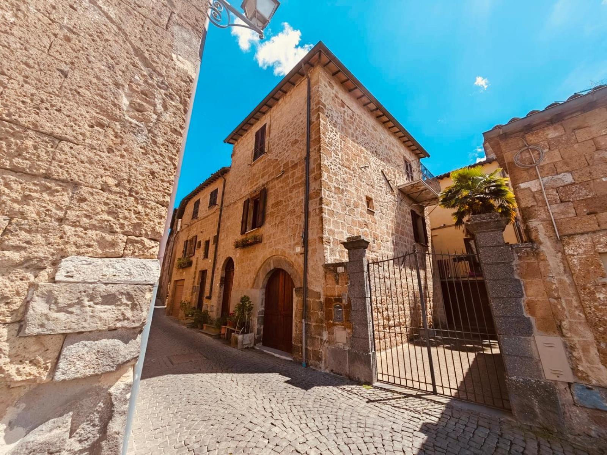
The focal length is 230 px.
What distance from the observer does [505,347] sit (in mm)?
3201

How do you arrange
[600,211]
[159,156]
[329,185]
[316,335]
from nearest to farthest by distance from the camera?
[159,156], [600,211], [316,335], [329,185]

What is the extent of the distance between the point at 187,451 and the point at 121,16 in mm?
4084

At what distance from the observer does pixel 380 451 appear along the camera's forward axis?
2555 millimetres

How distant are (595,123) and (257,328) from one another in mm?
8238

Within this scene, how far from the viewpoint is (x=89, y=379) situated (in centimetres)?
123

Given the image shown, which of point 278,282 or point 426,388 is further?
point 278,282

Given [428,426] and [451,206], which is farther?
[451,206]

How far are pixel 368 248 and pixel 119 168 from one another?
6580mm

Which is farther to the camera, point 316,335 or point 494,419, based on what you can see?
point 316,335

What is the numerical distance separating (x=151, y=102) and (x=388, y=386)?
5402 mm

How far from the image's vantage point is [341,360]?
4879 millimetres

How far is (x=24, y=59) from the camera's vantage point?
137 cm

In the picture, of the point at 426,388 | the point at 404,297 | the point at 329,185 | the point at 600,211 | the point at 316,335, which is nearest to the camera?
the point at 600,211

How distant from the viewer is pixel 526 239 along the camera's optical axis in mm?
3467

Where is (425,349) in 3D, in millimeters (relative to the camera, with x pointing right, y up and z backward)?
(3710, -3687, -7031)

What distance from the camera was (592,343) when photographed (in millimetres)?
2820

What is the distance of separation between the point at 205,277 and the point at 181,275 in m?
3.67

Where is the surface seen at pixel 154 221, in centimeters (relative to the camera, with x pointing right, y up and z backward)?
(-102, 4, -159)

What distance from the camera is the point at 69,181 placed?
4.46ft

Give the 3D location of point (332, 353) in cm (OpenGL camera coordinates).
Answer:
(62, -276, -505)

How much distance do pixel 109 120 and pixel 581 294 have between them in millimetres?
5253

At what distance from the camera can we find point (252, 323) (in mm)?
7398
